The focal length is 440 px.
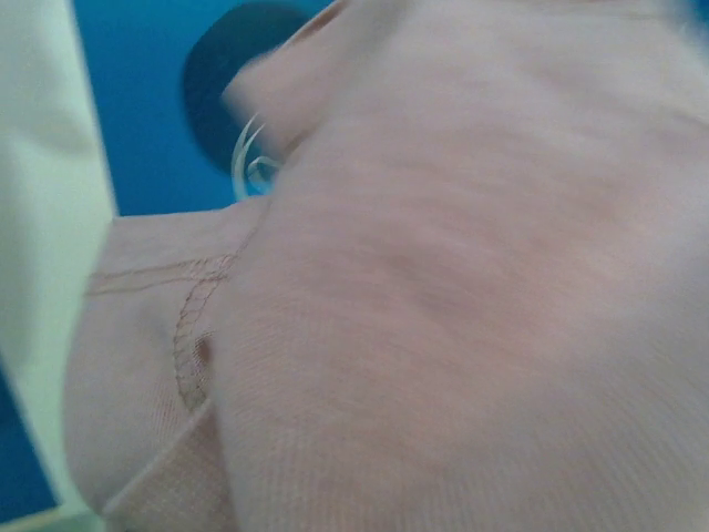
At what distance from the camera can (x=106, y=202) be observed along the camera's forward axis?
0.381 m

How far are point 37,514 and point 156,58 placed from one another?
0.520 metres

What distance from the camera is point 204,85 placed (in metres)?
0.370

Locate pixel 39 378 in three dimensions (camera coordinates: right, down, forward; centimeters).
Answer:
(-31.3, 11.2, 42.8)

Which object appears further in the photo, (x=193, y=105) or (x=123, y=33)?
(x=193, y=105)

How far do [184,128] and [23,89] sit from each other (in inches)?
4.52

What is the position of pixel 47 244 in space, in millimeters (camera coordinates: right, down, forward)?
(-269, -18, 377)

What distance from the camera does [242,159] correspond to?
401 mm

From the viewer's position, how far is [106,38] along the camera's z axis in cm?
33.1

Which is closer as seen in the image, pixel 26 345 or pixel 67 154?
pixel 67 154

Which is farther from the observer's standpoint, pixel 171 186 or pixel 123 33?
pixel 171 186

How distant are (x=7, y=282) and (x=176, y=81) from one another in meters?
0.230

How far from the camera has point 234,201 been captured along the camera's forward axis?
42.5 cm

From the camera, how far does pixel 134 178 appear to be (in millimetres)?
382

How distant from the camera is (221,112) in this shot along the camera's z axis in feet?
1.261

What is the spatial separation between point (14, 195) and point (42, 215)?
0.94 inches

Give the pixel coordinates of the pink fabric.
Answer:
[442, 311]

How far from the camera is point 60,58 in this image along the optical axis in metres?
0.325
